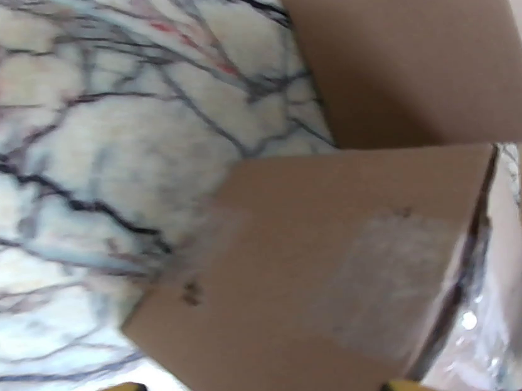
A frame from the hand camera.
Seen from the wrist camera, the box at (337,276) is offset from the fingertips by 3cm right.
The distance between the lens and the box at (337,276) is 14cm.
